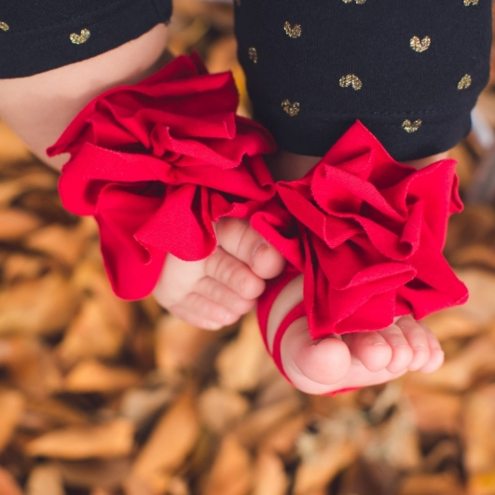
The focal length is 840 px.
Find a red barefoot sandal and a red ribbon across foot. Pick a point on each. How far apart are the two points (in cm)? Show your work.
Red barefoot sandal: at (362, 240), depth ~ 26.1 cm
Red ribbon across foot: at (162, 170), depth ~ 27.0 cm
Gap across the image ~ 6.7 cm
Depth gap = 27.0 - 26.1 = 0.9 cm
Total distance = sqrt(gap across the image**2 + depth gap**2) = sqrt(6.7**2 + 0.9**2) = 6.8 cm
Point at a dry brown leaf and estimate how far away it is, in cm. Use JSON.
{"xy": [86, 441], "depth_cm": 36.2}
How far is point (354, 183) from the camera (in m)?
0.25
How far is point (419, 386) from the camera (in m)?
0.39
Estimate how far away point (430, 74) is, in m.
0.25
